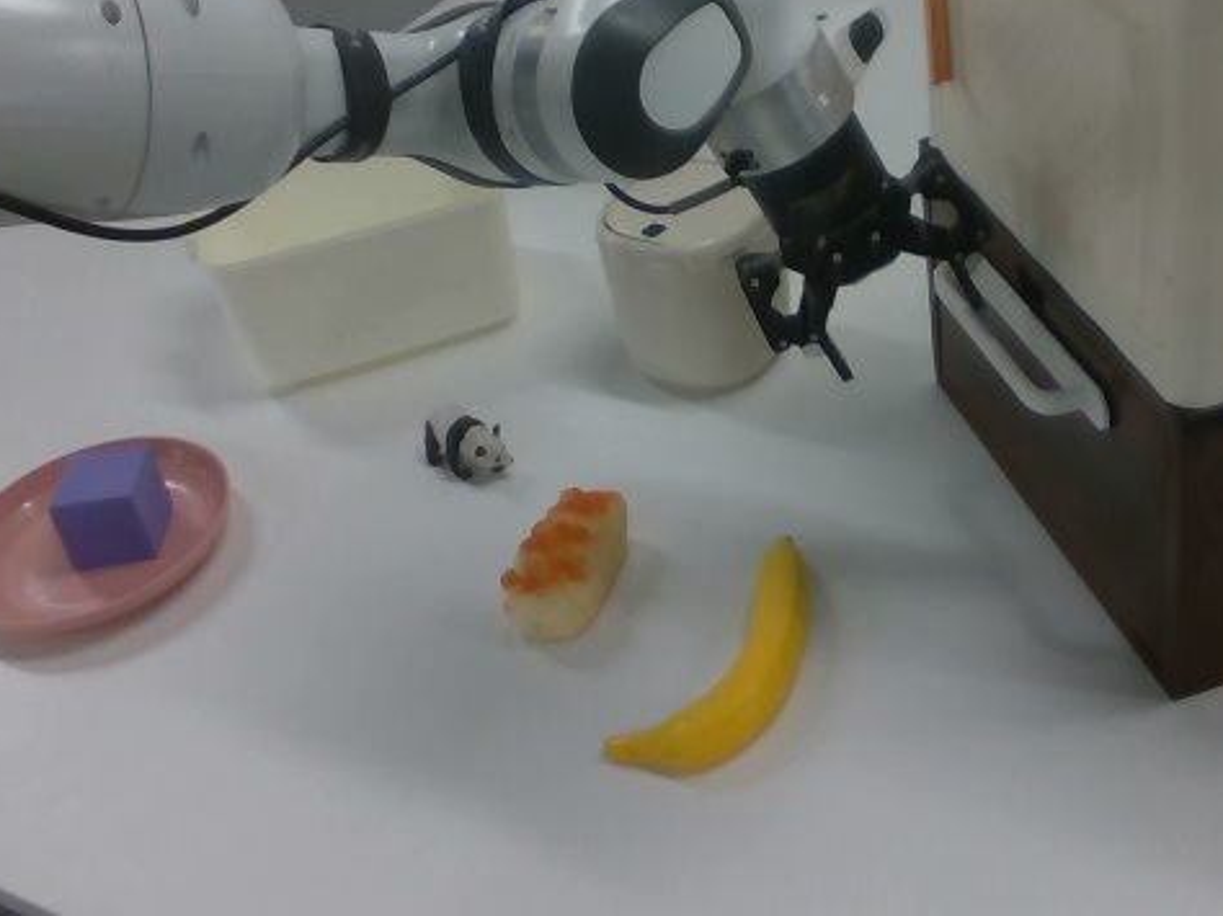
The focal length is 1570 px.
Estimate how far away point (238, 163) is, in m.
0.602
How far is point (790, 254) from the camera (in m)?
0.911
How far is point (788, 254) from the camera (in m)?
0.912
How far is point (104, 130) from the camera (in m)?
0.560
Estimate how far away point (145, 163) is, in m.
0.581
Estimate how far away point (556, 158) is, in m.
0.768
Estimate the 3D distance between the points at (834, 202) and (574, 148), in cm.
17.9
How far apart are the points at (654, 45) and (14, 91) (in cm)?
29.3
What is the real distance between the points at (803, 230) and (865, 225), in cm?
4.7
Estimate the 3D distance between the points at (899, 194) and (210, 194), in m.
0.423
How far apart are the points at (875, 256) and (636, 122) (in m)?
0.232
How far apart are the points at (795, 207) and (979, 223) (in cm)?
12.1
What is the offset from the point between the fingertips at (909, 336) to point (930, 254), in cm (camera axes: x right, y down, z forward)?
0.7, -5.0, -4.7
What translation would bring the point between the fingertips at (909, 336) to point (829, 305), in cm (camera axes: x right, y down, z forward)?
-5.2, -1.9, -4.2
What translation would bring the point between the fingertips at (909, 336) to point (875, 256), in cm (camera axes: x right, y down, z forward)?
-2.5, -4.8, -4.7
